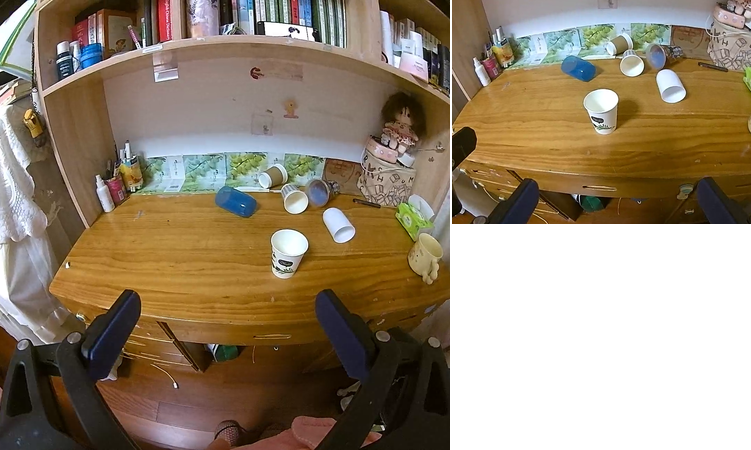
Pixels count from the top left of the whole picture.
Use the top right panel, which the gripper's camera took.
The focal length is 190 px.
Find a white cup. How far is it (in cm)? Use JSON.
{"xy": [670, 86], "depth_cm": 45.5}
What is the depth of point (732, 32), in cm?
48.0
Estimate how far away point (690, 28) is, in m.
0.628
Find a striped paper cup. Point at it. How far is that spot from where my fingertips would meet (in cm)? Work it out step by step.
Where the fingertips would meet: at (620, 176), depth ≈ 12.9 cm
Striped paper cup: at (632, 63), depth ≈ 56.0 cm
Ahead = object depth - fingertip depth = 56.0 - 12.9 = 43.1 cm
Right of the fingertips ≈ 4.0 cm
Down from the fingertips ≈ -22.6 cm
Straight-line distance = sqrt(ahead^2 + right^2 + down^2) = sqrt(43.1^2 + 4.0^2 + (-22.6)^2) = 48.8 cm
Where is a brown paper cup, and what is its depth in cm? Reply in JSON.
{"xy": [619, 43], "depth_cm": 64.1}
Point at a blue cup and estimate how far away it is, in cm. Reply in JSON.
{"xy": [579, 69], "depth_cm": 55.0}
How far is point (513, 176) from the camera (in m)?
0.466
